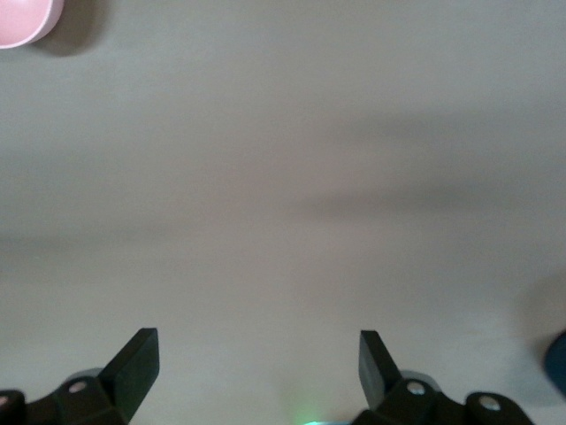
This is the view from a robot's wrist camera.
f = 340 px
Looking at the spot at pixel [290, 87] and the spot at pixel [219, 307], what sits nearer the lens is the spot at pixel [290, 87].
Measured from the camera, the spot at pixel [448, 116] is 42 cm away.
From the lens, the spot at pixel [287, 95] is about 41 cm away.
